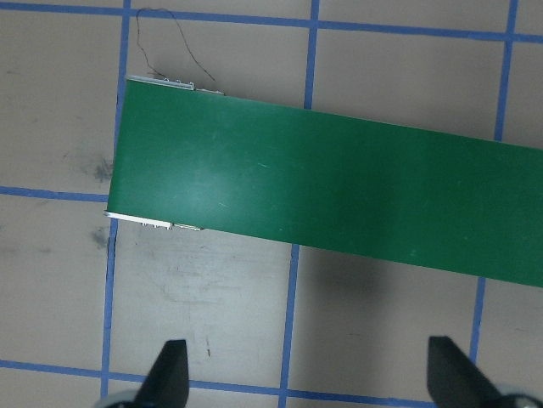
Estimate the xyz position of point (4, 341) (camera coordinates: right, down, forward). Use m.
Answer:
(-0.370, 0.188, 0.533)

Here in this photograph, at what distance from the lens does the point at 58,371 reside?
532mm

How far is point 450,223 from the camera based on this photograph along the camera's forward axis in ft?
1.438

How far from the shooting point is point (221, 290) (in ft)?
1.699

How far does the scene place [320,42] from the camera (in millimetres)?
499

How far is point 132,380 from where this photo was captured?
528 mm

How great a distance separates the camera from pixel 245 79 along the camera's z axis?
0.504m

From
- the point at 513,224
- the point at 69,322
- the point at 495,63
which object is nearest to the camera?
the point at 513,224

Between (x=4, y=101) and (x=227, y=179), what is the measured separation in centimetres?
33.2

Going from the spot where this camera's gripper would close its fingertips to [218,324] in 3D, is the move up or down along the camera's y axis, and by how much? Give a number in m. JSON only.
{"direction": "down", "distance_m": 0.102}

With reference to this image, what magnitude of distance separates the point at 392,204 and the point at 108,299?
38.6cm

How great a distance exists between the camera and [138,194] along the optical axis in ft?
1.467

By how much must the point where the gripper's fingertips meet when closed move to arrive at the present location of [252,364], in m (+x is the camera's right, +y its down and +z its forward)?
(-0.042, 0.155, 0.360)

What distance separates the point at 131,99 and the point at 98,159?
4.69 inches

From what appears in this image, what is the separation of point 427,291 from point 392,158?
7.40 inches

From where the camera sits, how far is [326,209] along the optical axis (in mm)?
442

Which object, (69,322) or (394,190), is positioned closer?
(394,190)

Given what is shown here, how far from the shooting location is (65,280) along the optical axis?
52.6cm

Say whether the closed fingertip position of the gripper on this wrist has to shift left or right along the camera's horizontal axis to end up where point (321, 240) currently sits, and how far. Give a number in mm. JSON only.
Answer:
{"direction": "right", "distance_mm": 40}

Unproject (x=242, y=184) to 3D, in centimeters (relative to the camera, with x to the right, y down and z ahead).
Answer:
(-3.7, -2.2, 44.4)

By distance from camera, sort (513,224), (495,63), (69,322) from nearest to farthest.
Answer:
(513,224) < (495,63) < (69,322)

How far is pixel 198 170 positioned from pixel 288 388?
1.020 ft

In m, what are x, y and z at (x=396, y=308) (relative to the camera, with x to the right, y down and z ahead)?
(0.158, 0.136, 0.510)

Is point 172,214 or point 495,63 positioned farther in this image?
point 495,63

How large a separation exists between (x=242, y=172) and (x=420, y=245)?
0.216 metres

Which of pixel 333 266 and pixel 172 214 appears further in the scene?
pixel 333 266

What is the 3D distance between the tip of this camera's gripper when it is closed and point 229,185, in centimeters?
30.1
